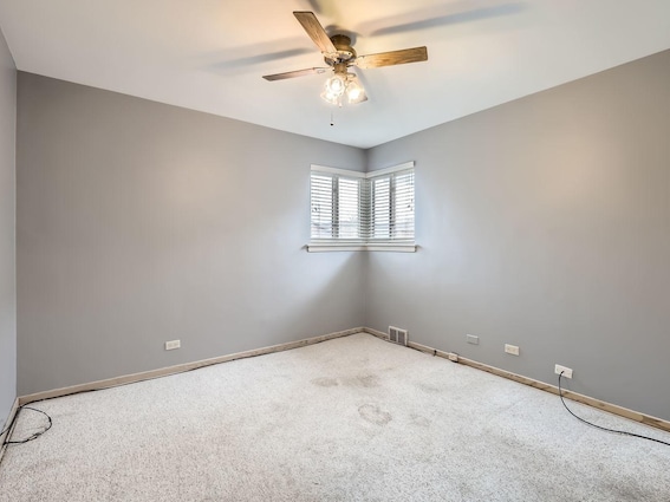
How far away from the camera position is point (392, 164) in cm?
450

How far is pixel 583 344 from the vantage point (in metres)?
2.72

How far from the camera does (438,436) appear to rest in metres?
2.26

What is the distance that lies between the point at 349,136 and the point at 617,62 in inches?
107

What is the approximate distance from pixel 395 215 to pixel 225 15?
303 centimetres

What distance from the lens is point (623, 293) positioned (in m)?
2.51

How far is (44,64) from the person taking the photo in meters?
2.69

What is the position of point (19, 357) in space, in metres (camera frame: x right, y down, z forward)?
(-2.51, 0.85, 2.81)

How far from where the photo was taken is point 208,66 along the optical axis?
2665 mm

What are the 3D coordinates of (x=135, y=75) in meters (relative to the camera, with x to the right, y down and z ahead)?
(-1.62, -1.43, 2.82)

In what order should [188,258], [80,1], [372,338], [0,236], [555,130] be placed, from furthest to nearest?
[372,338], [188,258], [555,130], [0,236], [80,1]

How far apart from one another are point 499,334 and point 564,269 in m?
0.89

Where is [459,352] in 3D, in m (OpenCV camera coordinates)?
(1.38, 1.13, 3.69)

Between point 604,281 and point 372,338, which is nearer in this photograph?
point 604,281

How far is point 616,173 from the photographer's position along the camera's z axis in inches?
99.6

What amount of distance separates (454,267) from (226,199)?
264 centimetres

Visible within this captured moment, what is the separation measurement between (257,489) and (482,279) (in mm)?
2738

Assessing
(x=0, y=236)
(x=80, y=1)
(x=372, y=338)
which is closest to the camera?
(x=80, y=1)

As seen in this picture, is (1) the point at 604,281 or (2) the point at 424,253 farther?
(2) the point at 424,253

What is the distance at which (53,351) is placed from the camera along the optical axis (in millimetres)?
2936

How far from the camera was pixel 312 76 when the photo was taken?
9.06ft

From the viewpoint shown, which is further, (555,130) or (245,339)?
(245,339)

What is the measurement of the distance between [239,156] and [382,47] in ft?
6.77
